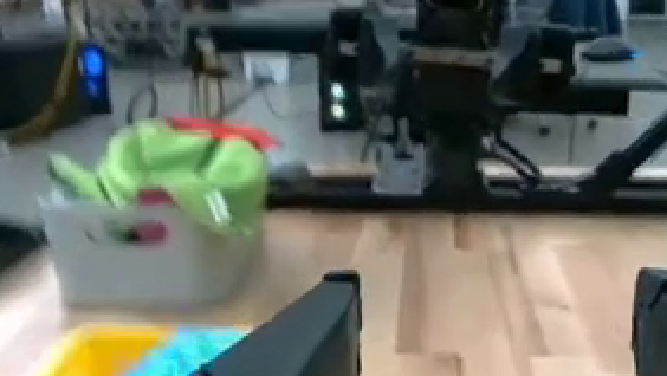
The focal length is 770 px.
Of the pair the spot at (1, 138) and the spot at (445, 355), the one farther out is the spot at (1, 138).
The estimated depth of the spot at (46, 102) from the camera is 4360 millimetres.
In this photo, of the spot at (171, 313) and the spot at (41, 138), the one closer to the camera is the spot at (171, 313).
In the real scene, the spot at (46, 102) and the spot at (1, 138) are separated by 294 millimetres, point to point.
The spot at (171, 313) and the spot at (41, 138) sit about 4079 millimetres from each other.
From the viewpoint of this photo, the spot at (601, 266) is 613 millimetres away.
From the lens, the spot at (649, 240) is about 662 millimetres away.
